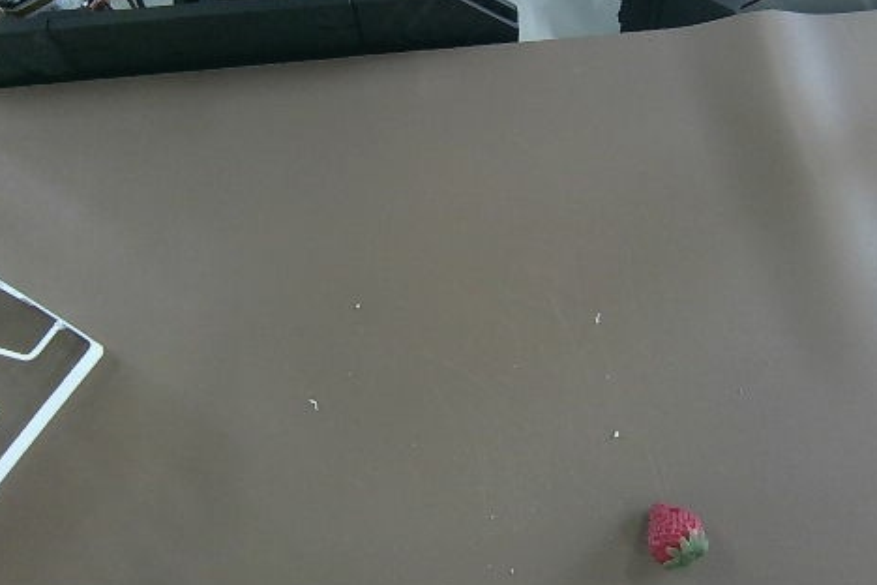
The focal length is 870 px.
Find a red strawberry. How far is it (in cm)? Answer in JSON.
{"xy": [677, 539], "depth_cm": 46.8}
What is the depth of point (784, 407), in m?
0.526
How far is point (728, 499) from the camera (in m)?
0.506
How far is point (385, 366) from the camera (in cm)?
52.1
